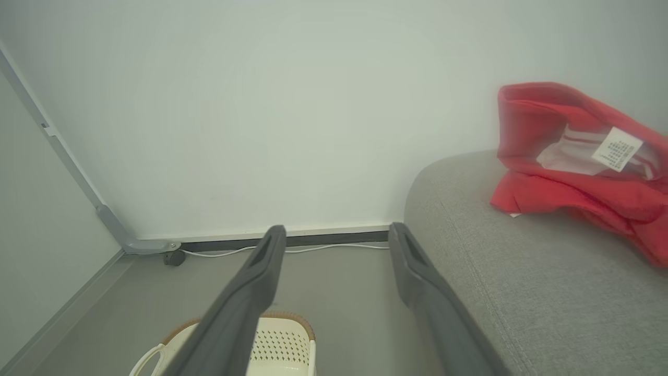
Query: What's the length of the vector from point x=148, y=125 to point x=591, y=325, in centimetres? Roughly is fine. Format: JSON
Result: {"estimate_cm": 93}
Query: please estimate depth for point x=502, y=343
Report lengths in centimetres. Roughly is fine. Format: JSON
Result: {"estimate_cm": 23}
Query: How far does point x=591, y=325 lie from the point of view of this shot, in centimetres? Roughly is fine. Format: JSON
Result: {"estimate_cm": 20}
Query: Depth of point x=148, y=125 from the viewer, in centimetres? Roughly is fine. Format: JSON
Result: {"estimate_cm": 70}
